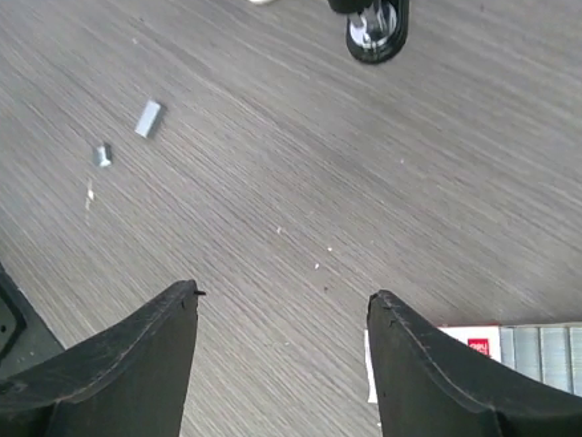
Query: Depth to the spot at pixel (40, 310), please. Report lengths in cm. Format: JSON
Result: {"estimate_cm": 40.3}
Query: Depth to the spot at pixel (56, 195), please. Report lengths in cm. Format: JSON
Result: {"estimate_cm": 41.7}
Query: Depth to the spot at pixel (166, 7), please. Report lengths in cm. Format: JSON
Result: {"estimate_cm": 40.0}
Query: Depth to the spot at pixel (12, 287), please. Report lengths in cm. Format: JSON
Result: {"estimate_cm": 42.1}
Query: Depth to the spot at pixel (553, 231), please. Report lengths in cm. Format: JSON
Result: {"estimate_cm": 25.8}
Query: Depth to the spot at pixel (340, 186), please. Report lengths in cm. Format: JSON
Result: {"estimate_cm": 31.2}
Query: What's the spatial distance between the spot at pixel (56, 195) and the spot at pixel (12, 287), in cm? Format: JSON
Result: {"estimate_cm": 8.4}
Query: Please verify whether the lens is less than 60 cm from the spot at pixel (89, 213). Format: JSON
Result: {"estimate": true}
